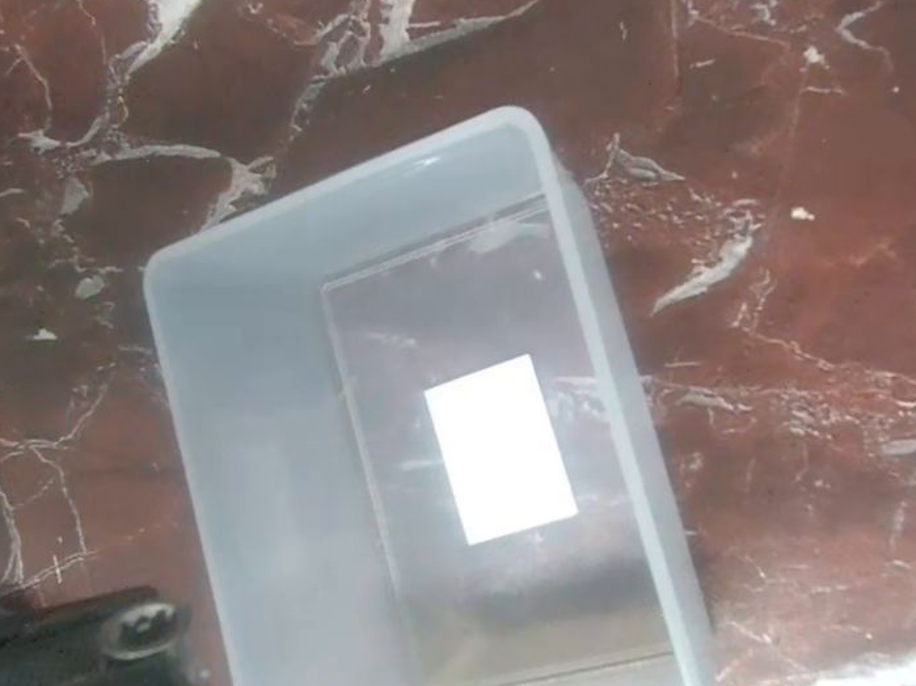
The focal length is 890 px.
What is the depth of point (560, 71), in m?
0.265
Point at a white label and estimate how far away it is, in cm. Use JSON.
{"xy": [490, 413], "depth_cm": 26.8}
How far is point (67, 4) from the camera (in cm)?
32.8
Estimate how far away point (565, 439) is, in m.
0.260
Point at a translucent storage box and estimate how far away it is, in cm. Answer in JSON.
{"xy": [421, 456], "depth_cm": 27.5}
